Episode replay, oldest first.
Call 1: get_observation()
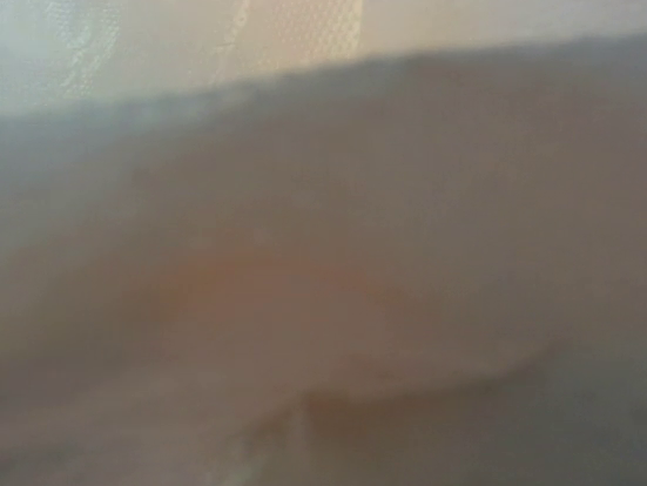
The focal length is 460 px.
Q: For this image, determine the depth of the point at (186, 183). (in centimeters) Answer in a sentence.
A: The depth is 17.9 cm.
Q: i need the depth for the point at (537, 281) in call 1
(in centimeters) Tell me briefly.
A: Roughly 14.9 cm.
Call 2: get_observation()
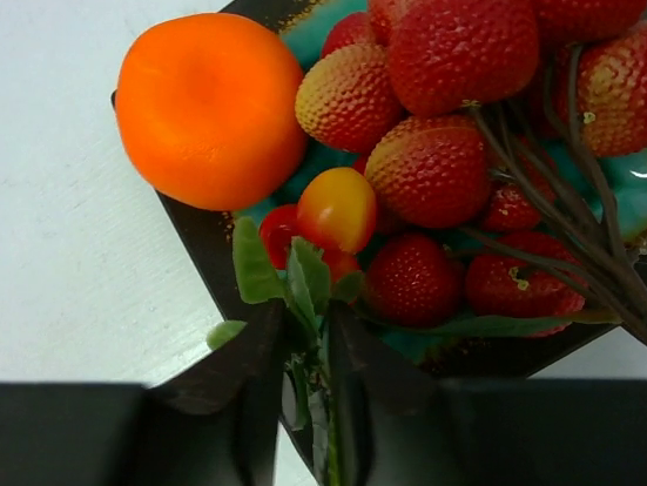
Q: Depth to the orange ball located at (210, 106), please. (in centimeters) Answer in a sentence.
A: It's about 15.6 cm away.
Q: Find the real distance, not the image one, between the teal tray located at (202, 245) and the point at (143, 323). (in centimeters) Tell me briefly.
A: Somewhere around 5.4 cm.
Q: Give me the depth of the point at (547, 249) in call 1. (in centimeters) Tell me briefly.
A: 15.3 cm from the camera.
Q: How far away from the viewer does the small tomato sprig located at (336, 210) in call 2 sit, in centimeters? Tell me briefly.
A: Depth: 14.1 cm.
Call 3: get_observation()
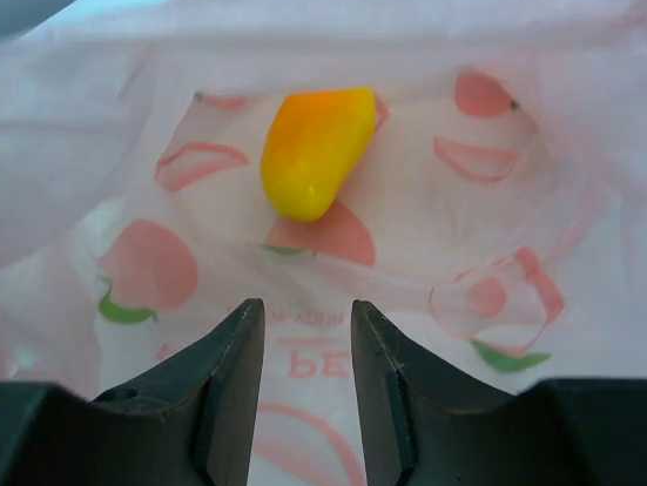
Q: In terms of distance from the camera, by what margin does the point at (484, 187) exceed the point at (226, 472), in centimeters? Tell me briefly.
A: 21.6 cm, approximately.
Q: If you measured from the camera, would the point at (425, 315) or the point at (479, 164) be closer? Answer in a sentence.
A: The point at (425, 315) is the nearer one.
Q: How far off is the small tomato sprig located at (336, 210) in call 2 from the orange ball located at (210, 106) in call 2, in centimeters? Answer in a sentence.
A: The distance is about 5.8 cm.
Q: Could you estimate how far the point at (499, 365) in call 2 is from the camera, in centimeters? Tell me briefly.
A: Approximately 17.2 cm.
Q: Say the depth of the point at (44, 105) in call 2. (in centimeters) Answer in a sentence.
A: The camera is 24.7 cm from the point at (44, 105) in call 2.
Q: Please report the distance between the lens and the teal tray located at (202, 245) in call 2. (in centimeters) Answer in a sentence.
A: The depth is 20.0 cm.
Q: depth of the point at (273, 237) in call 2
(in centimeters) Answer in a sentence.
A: It's roughly 15.5 cm from the lens.
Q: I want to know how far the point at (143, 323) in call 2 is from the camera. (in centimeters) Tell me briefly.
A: About 22.0 cm from the camera.
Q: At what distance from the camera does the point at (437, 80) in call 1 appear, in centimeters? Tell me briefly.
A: 17.1 cm from the camera.
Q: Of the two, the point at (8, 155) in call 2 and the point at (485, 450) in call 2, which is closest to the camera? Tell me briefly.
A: Looks like the point at (485, 450) in call 2.
